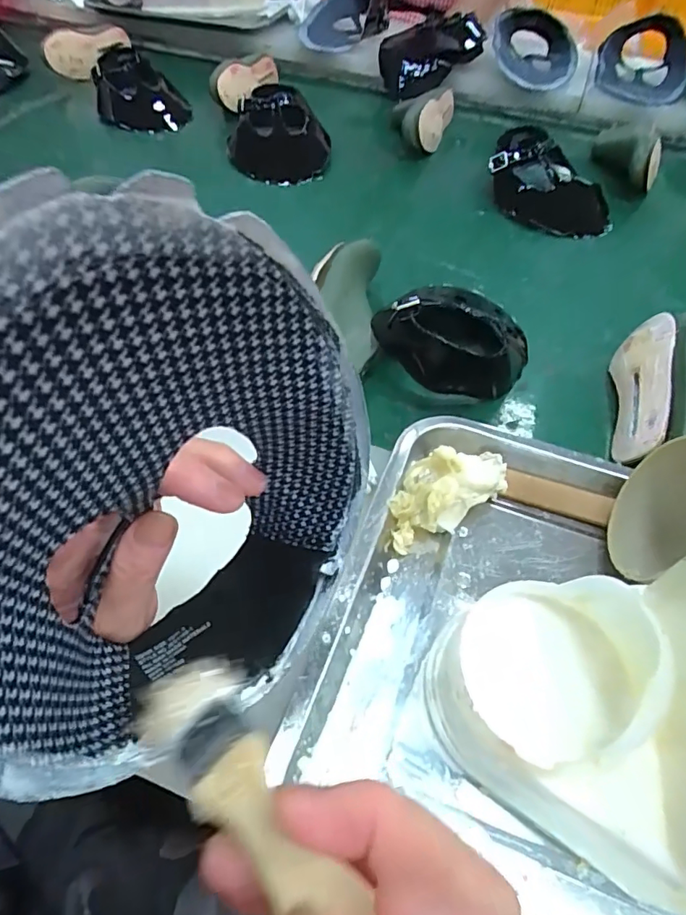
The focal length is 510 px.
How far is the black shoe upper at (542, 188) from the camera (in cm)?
66.1
